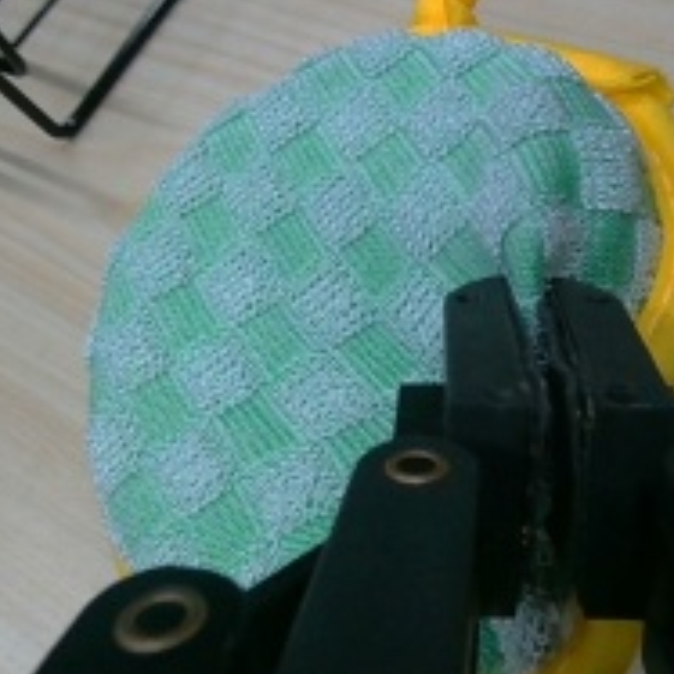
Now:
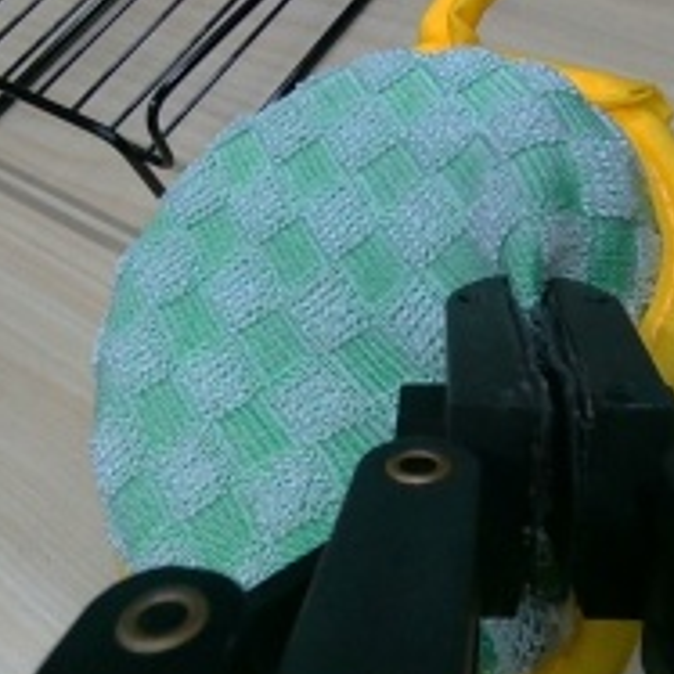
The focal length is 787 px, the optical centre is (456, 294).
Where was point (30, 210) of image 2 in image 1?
out of view
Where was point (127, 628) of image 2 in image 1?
on the gripper
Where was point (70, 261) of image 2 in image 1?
out of view
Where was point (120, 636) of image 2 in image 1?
on the gripper
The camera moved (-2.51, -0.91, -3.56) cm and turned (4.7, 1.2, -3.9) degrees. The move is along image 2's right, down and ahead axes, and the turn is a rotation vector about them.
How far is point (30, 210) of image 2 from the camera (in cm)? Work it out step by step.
In image 1: out of view, so can't triangulate
Depth ≈ 28.2 cm
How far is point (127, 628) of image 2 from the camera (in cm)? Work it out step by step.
In image 1: it moves with the camera, so can't triangulate
Depth ≈ 5.7 cm
